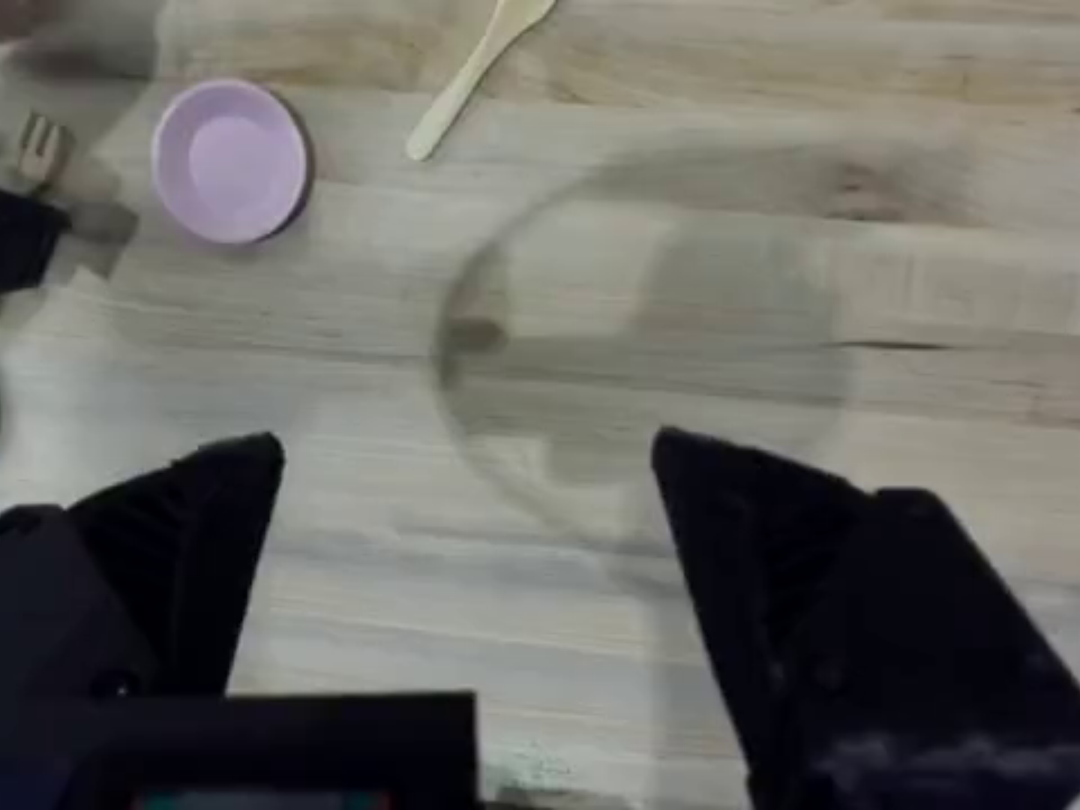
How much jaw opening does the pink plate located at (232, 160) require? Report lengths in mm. approximately 78 mm
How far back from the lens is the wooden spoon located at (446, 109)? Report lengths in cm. approximately 39.8 cm
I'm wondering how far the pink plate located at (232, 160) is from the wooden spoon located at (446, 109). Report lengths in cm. approximately 11.0 cm
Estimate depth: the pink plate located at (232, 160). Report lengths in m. approximately 0.413 m
